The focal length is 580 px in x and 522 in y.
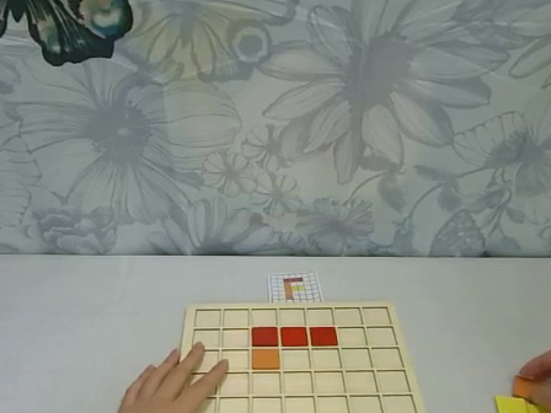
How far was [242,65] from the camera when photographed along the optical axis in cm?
55.5

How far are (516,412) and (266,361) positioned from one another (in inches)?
8.90

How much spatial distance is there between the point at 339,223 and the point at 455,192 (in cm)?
13.2

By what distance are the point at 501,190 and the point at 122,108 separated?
0.414 metres

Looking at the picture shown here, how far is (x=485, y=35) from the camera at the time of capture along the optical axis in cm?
52.4

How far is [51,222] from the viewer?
66.3 centimetres

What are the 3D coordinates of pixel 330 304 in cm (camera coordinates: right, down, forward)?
(5.9, 11.7, 61.8)

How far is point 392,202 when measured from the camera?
2.152ft

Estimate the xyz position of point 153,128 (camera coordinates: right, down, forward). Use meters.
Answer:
(-0.128, -0.090, 0.601)

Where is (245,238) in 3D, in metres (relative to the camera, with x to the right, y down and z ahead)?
(-0.036, 0.043, 0.698)

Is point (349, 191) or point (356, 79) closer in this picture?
point (356, 79)

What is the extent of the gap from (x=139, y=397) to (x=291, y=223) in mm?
285

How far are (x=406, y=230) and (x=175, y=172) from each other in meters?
0.274

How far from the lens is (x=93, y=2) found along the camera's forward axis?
0.517 meters

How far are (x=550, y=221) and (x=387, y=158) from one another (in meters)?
0.215

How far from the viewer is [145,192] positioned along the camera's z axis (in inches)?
25.72

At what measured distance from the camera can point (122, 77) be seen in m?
0.566

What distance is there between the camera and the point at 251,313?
0.600 metres

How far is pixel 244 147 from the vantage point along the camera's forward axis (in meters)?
0.616
